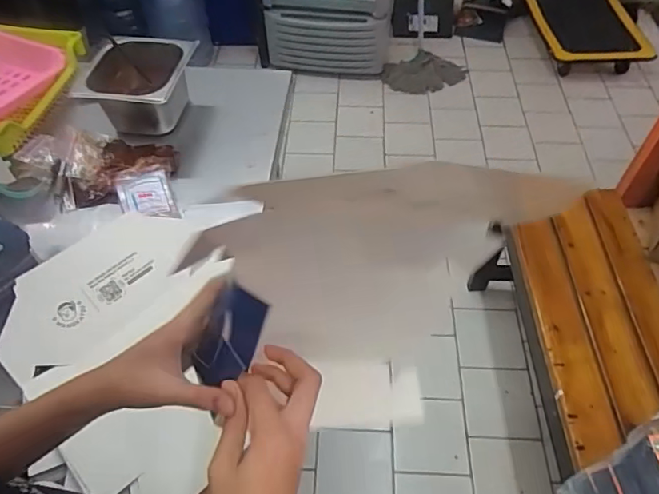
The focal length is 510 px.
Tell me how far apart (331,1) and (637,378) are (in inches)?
71.84

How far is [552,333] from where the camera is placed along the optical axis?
106.5 cm

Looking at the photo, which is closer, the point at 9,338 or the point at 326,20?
the point at 9,338

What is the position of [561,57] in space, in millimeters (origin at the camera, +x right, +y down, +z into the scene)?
(1055, -862, 2341)

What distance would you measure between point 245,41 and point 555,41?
1.457 metres

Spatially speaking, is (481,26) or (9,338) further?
(481,26)

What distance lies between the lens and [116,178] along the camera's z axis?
79.7cm

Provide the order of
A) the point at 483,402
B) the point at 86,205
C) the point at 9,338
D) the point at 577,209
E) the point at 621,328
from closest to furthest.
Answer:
the point at 9,338 < the point at 86,205 < the point at 621,328 < the point at 577,209 < the point at 483,402

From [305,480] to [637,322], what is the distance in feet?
2.795

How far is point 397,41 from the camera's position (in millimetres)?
2610

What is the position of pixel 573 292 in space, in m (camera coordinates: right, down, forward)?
(0.539, 0.102, 1.138)

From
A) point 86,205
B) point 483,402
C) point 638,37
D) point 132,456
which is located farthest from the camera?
point 638,37

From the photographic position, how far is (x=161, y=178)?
79.6 cm

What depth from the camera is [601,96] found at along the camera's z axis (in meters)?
2.210

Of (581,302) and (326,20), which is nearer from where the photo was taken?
(581,302)

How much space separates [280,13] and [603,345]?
185.8 centimetres

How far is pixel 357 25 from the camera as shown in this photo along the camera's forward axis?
222.7 cm

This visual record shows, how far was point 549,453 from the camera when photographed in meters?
1.339

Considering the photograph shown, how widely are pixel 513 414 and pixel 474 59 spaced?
1.752 metres

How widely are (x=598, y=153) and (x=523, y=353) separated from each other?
0.990m

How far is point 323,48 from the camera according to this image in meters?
2.421

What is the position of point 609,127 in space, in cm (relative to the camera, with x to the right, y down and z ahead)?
(113.2, -48.3, 207.6)

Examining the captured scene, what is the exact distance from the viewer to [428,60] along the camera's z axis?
7.758 feet
